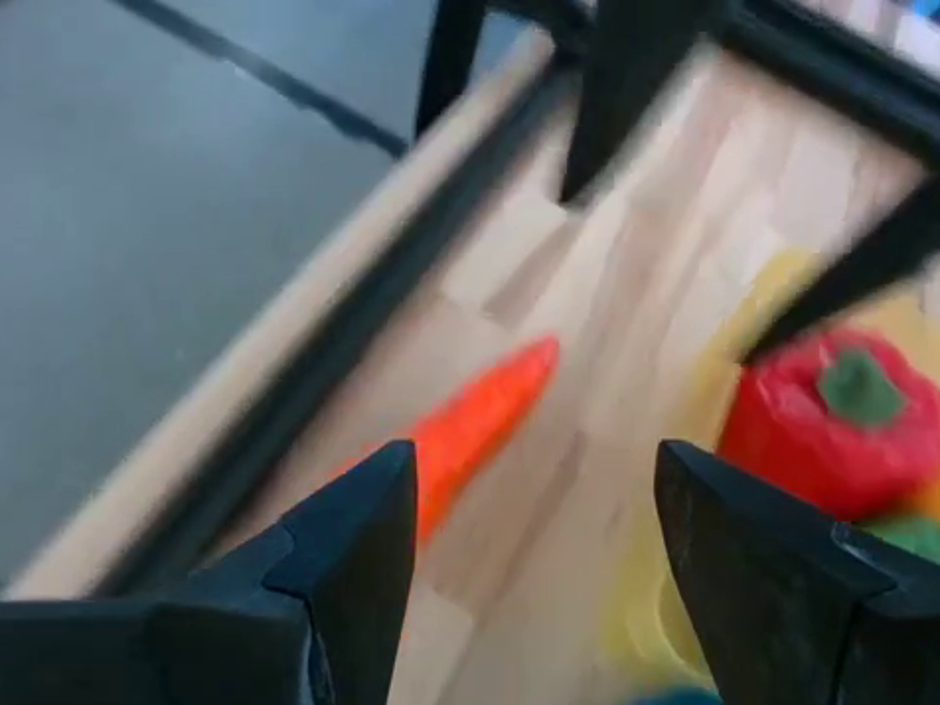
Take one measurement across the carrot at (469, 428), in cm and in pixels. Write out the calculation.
True span: about 3.0 cm
Opposite edges: (440, 405), (499, 451)
Span in the image = sqrt((499 - 440)^2 + (451 - 405)^2) = 75 px
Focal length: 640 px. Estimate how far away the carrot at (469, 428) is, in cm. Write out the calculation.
Depth = focal length * true span / span in the image = 640 * 3.0 / 75 = 25.6 cm
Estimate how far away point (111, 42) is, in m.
1.500
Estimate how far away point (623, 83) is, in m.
0.130
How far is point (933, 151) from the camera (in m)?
0.435
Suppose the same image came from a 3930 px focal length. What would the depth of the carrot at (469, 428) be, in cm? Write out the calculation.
Depth = focal length * true span / span in the image = 3930 * 3.0 / 75 = 157.2 cm
